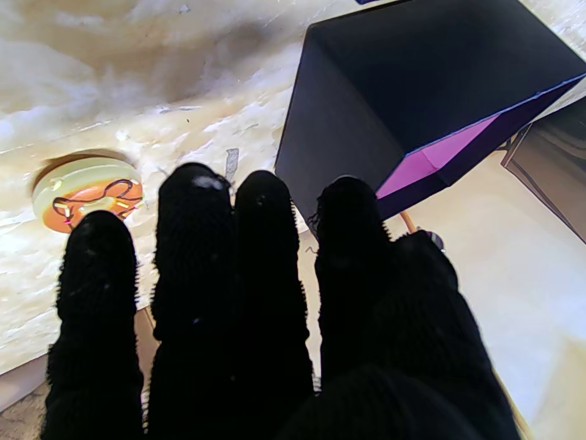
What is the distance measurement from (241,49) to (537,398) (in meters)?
0.579

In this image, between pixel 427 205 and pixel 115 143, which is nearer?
pixel 115 143

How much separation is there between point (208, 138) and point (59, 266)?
0.454ft

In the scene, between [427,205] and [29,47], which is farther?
[427,205]

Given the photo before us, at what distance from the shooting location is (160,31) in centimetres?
12.2

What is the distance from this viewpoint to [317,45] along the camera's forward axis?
0.512 feet

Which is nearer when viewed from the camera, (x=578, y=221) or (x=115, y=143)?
(x=115, y=143)

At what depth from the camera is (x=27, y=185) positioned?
6.03 inches

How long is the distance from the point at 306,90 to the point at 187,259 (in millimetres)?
130

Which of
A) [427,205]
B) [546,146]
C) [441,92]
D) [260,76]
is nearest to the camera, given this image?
[441,92]

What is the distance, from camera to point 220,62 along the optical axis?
0.149 meters

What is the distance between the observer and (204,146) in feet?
0.647

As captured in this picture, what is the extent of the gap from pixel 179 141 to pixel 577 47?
0.481 metres

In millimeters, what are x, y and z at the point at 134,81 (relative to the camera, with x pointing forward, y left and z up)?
(135, 62, 54)

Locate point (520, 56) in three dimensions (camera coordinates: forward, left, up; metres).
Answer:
(0.167, -0.110, 0.079)

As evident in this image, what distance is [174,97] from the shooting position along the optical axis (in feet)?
0.503

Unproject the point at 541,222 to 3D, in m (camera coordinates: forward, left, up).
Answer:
(0.614, -0.436, -0.005)

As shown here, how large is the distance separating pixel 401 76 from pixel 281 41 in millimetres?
56

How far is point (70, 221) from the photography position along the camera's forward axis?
162 millimetres

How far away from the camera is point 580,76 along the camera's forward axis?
0.168 metres

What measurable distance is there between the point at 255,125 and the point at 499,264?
20.70 inches

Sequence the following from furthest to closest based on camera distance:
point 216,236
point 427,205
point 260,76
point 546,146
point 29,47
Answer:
point 546,146 > point 427,205 > point 260,76 > point 29,47 > point 216,236

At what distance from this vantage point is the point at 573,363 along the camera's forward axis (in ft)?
1.649
